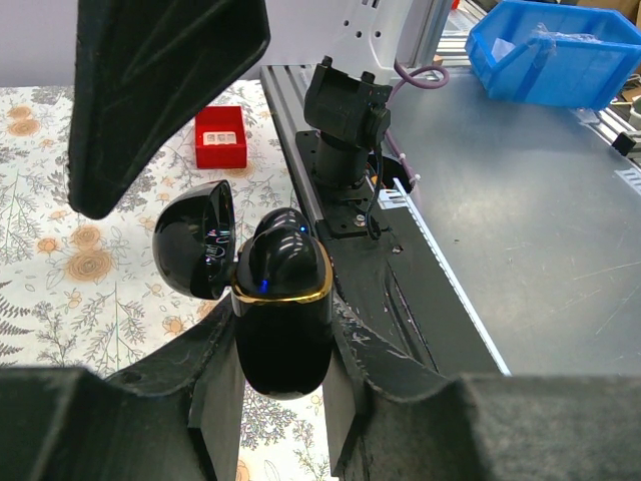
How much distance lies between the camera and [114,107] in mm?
103

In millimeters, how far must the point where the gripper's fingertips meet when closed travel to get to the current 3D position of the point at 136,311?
299

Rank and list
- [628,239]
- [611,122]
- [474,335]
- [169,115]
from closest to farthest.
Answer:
[169,115] → [474,335] → [628,239] → [611,122]

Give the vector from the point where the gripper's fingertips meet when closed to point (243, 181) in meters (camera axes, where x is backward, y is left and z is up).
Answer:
(-0.390, 0.084, 0.094)

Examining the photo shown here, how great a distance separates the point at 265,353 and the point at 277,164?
0.502 meters

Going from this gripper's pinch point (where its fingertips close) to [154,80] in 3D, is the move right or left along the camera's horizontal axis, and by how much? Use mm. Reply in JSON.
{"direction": "left", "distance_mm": 32}

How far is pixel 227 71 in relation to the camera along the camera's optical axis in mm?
132

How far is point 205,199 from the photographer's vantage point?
0.312 ft

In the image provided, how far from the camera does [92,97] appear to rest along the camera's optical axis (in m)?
0.098

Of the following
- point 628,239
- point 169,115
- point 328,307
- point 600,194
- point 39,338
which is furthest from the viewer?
point 600,194

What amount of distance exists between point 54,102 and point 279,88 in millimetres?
342

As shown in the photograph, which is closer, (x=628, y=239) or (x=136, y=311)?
(x=136, y=311)

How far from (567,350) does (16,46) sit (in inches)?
32.26

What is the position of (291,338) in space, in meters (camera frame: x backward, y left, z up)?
(-0.097, 0.007, -0.022)

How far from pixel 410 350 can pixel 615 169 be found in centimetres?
47.8

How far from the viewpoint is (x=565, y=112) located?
761 mm

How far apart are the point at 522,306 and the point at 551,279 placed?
6.0 cm

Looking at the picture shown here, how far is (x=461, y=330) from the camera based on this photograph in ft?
1.401

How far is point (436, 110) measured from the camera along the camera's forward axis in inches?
28.05

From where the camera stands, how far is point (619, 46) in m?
0.687

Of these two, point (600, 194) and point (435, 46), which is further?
point (435, 46)

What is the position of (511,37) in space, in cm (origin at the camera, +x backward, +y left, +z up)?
(-80.7, -34.5, 36.9)

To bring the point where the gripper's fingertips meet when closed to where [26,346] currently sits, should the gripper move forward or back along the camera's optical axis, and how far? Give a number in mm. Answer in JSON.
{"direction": "forward", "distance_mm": 207}

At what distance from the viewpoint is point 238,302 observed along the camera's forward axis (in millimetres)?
85

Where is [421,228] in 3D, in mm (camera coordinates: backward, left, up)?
(-520, -118, 14)

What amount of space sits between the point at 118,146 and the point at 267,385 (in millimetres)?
75
